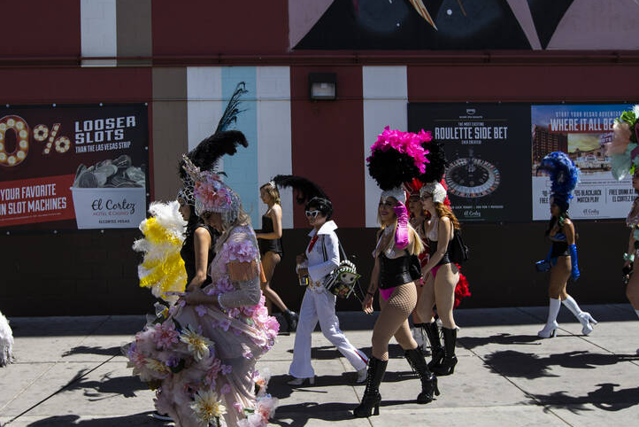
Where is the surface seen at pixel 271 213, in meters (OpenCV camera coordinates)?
(-0.56, -0.01, 7.80)

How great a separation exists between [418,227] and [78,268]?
4.97m

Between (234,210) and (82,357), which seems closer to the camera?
(234,210)

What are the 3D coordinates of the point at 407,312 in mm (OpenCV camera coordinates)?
(680, 766, 5346)

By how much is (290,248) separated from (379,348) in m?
4.39

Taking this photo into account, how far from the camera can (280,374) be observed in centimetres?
674

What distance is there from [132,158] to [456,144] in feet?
15.1

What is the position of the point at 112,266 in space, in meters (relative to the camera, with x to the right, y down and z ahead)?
(-2.89, 0.73, 9.41)

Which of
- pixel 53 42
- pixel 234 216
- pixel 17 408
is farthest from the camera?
pixel 53 42

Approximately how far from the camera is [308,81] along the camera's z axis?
378 inches

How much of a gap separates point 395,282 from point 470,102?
525 cm

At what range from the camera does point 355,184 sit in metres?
9.71

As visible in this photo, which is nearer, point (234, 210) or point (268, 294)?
point (234, 210)

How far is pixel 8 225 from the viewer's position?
926 centimetres

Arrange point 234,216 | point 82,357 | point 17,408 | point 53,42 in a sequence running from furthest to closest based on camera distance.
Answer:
point 53,42, point 82,357, point 17,408, point 234,216

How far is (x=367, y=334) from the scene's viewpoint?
831cm

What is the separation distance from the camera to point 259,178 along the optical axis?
9578 mm

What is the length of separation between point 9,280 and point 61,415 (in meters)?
4.44

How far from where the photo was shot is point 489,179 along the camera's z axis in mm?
9952

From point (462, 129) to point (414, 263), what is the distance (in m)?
4.75

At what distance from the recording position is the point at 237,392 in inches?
154

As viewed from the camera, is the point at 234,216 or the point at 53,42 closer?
the point at 234,216

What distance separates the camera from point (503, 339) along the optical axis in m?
8.21
